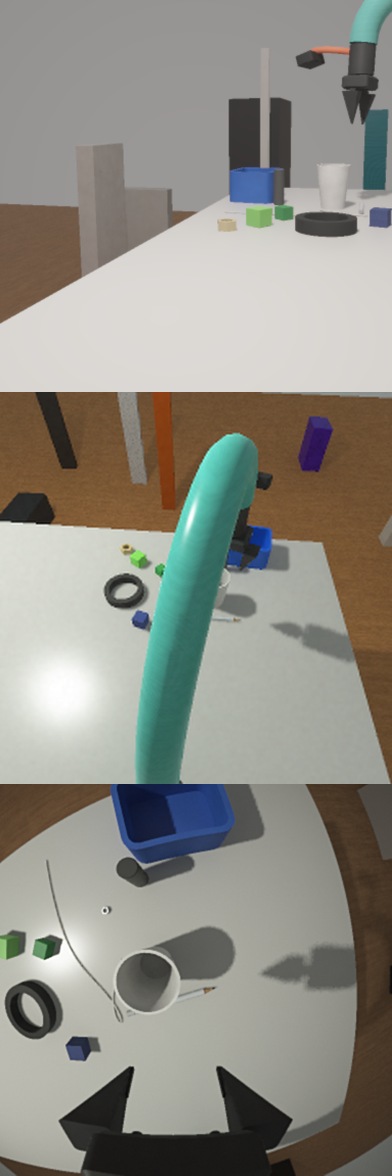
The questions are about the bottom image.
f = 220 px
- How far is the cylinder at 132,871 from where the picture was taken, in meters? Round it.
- 0.20 m
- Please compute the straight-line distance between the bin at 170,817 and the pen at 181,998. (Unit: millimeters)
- 262 mm
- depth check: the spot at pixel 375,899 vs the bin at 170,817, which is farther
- the spot at pixel 375,899
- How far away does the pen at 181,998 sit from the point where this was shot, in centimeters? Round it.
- 32 cm
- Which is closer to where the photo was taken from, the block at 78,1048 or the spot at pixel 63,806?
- the block at 78,1048
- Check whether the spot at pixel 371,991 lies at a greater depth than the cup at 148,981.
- yes
